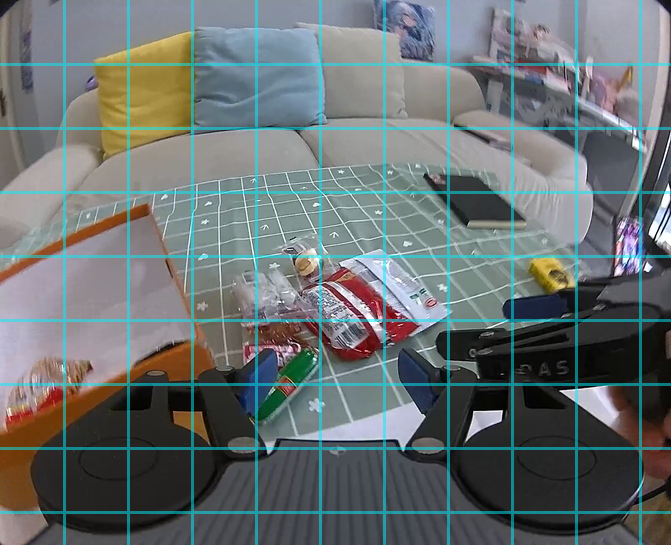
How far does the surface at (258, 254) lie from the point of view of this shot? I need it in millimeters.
415 mm
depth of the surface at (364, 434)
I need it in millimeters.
236 mm
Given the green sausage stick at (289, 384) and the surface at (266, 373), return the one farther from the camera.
the green sausage stick at (289, 384)
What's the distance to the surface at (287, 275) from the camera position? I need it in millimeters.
382 mm
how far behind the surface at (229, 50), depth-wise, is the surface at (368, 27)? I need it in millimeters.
321 mm
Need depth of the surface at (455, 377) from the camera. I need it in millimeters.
92 mm
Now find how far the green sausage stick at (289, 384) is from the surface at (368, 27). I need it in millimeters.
1516 mm
